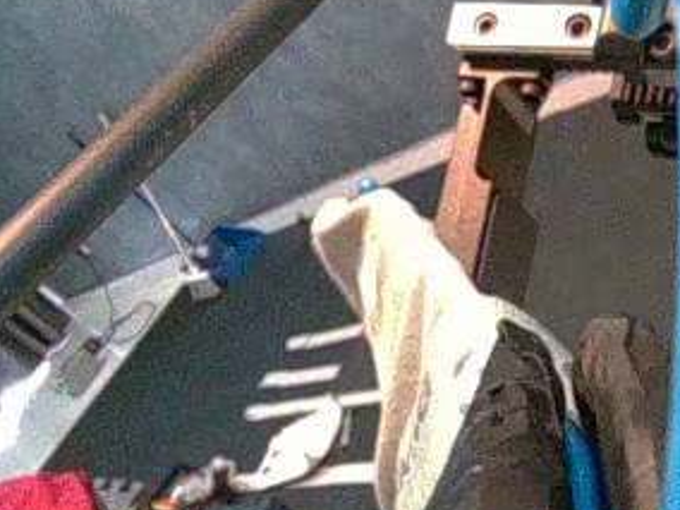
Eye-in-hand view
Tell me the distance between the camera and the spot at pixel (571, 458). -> roughly 0.072m
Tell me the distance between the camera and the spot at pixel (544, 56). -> roughly 0.201m
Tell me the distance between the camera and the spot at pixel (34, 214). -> roughly 0.365m
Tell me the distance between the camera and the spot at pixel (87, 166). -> roughly 0.374m
